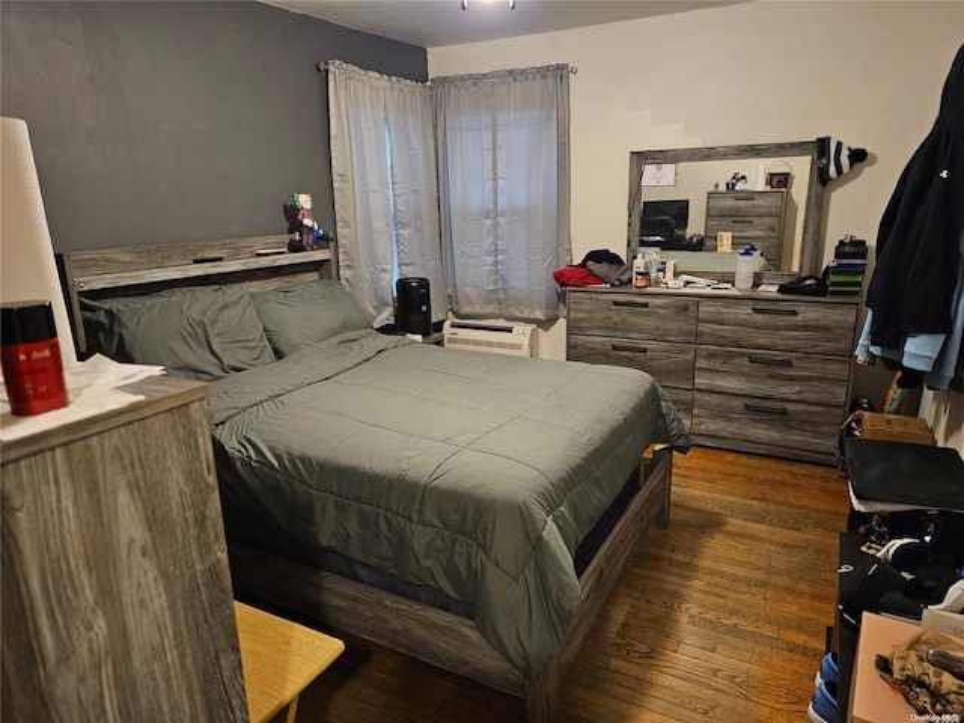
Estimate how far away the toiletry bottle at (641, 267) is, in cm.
372.5
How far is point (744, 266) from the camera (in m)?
3.51
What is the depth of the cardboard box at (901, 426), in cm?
251.7
